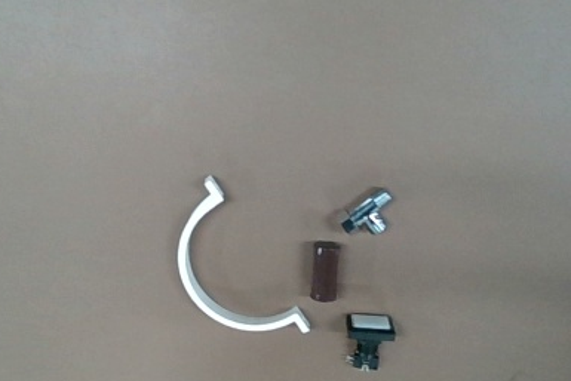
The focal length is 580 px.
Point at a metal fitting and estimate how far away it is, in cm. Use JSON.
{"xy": [368, 211], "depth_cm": 59.9}
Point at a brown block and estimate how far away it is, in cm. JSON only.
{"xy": [324, 272], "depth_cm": 61.4}
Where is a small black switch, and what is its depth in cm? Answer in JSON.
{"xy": [368, 334], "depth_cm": 61.9}
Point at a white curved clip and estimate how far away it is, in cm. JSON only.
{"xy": [196, 291], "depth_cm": 63.5}
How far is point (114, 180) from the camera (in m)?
0.63
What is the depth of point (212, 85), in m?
0.60
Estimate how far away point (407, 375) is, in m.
0.66
